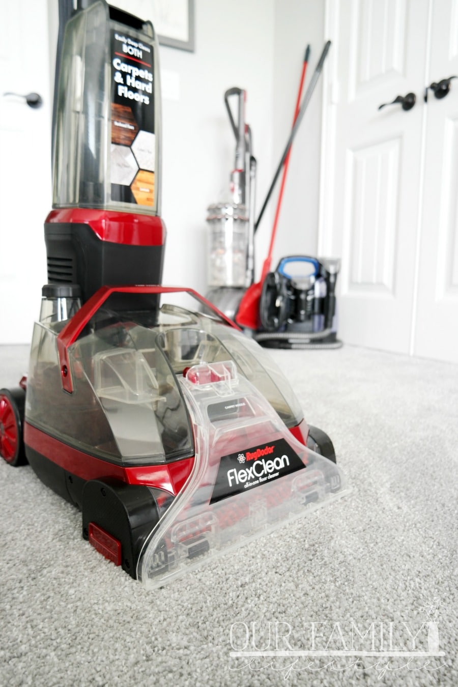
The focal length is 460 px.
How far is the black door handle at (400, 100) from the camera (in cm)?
162.9
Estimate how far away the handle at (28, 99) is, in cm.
174.3
